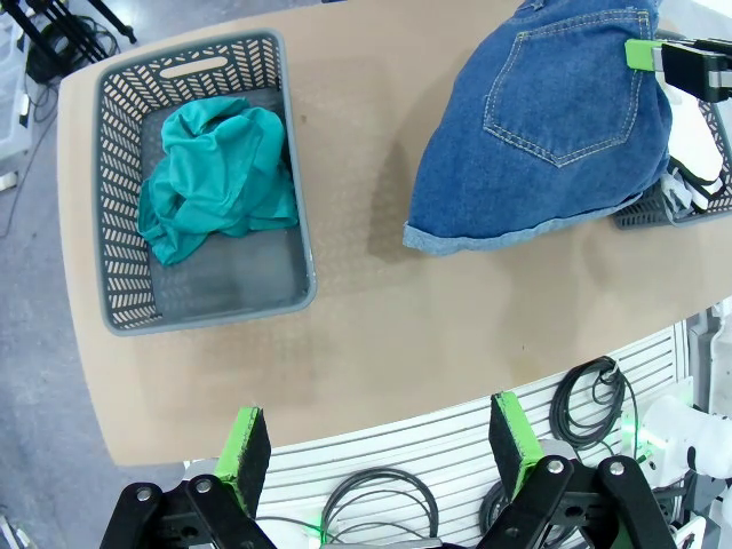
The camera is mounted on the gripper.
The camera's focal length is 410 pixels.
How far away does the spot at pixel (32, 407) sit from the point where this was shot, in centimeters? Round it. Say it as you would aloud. one hundred twenty-two centimetres
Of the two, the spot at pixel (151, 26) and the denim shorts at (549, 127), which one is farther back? the spot at pixel (151, 26)
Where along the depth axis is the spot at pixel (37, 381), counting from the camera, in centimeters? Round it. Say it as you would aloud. one hundred twenty-three centimetres
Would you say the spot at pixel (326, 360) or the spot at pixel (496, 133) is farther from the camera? the spot at pixel (326, 360)
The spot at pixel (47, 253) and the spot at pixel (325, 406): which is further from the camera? the spot at pixel (47, 253)
